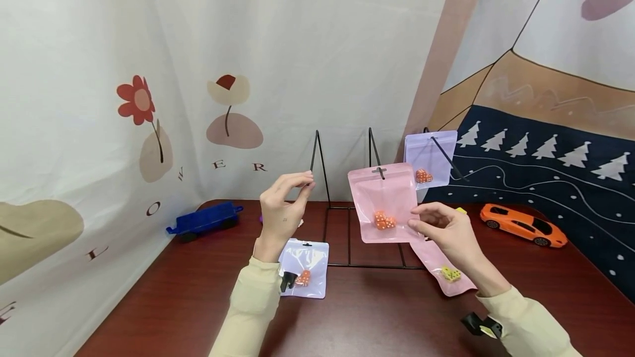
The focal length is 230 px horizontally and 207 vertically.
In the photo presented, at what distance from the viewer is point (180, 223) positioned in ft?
2.044

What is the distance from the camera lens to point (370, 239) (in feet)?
1.364

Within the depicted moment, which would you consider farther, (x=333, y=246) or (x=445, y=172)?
(x=333, y=246)

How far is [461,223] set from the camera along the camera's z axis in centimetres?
35.2

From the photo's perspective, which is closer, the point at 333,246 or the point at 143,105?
the point at 143,105

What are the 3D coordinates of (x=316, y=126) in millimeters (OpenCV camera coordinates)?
(-23, -138, 559)

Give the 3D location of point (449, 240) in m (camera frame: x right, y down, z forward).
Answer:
(0.181, 0.101, 0.342)

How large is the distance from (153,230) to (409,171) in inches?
22.75

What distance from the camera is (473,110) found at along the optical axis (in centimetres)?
52.5

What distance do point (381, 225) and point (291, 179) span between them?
17.5 cm

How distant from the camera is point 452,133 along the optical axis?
18.69 inches

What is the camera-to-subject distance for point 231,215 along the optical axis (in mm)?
642

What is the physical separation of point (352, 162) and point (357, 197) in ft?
0.745

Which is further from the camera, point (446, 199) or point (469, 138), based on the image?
point (446, 199)

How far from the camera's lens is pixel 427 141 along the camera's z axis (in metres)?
0.477

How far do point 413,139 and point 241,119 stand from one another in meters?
0.404

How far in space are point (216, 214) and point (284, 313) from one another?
1.128ft

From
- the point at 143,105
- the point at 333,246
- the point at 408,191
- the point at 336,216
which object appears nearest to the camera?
the point at 408,191

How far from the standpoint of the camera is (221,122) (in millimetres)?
573

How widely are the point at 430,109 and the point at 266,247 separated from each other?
1.505ft

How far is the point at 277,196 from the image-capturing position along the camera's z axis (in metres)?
0.337

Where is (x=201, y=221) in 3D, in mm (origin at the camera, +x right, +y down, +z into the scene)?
(-332, 130, 624)

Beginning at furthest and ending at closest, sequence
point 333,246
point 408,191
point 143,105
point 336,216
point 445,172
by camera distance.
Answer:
1. point 336,216
2. point 333,246
3. point 445,172
4. point 143,105
5. point 408,191
